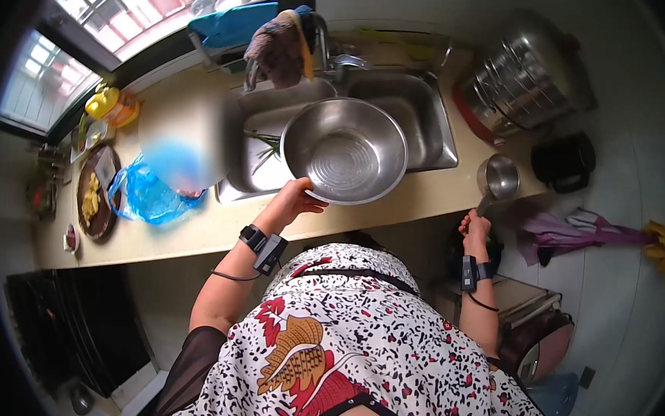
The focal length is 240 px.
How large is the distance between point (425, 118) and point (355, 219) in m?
0.45

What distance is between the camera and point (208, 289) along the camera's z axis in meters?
0.34

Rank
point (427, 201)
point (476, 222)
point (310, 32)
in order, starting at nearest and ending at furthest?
point (310, 32) < point (476, 222) < point (427, 201)

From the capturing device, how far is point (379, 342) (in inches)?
8.10

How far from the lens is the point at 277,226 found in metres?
0.42

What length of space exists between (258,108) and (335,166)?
0.42 m

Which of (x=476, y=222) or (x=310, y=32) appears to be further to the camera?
(x=476, y=222)

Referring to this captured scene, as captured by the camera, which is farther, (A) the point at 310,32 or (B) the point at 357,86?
(B) the point at 357,86

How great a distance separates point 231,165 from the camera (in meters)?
0.72

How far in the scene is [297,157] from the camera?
1.668ft

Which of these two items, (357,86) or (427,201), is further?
(357,86)

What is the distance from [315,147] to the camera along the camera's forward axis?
589mm

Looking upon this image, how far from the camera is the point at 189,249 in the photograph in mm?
594

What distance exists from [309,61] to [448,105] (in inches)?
18.51

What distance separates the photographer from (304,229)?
61.8cm

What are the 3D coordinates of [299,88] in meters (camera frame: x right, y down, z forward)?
(-0.110, -0.381, 0.692)

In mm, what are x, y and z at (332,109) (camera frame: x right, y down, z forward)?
(-2, -213, 486)

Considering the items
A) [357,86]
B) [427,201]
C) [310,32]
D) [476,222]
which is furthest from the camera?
[357,86]

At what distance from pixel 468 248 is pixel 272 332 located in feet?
1.47

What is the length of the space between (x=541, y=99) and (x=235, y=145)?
0.88 meters

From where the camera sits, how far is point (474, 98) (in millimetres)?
578

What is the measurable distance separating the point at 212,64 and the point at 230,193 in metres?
0.41

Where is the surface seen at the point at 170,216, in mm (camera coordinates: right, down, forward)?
(-483, 22, 590)
